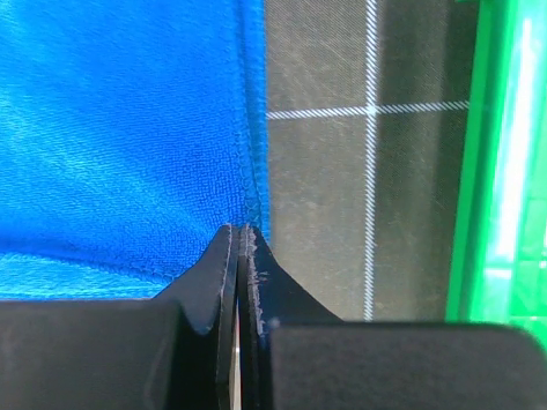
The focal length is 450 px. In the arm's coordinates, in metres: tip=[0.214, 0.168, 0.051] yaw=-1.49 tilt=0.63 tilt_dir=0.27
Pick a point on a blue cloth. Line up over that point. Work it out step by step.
Blue cloth: pixel (72, 112)
Spot straight below the gripper: (251, 209)
Error right in the picture ~ -0.072 m
Error up in the picture ~ 0.038 m
Picture right, in the arm's axes = (cos(yaw), sin(yaw)) = (cos(-1.49), sin(-1.49)) = (0.081, -0.997)
Picture up, in the arm's axes = (-sin(yaw), cos(yaw)) = (0.997, 0.081)
Move = error right * picture right + error up * picture up = -0.072 * (0.081, -0.997) + 0.038 * (0.997, 0.081) = (0.032, 0.075) m
Goal = tip + move = (0.214, 0.168) + (0.032, 0.075) = (0.246, 0.243) m
Length of the move = sqrt(0.032**2 + 0.075**2) = 0.082 m
Lined up before moving (within 0.02 m)? 0.082 >= 0.02, so no
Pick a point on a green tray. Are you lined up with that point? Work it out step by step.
Green tray: pixel (534, 245)
Spot straight below the gripper: (251, 209)
Error right in the picture ~ 0.113 m
Error up in the picture ~ -0.013 m
Picture right, in the arm's axes = (cos(yaw), sin(yaw)) = (cos(-1.49), sin(-1.49)) = (0.081, -0.997)
Picture up, in the arm's axes = (-sin(yaw), cos(yaw)) = (0.997, 0.081)
Move = error right * picture right + error up * picture up = 0.113 * (0.081, -0.997) + (-0.013) * (0.997, 0.081) = (-0.004, -0.114) m
Goal = tip + move = (0.214, 0.168) + (-0.004, -0.114) = (0.210, 0.054) m
Length of the move = sqrt((-0.004)**2 + (-0.114)**2) = 0.114 m
Lined up (within 0.02 m)? 0.114 >= 0.02, so no
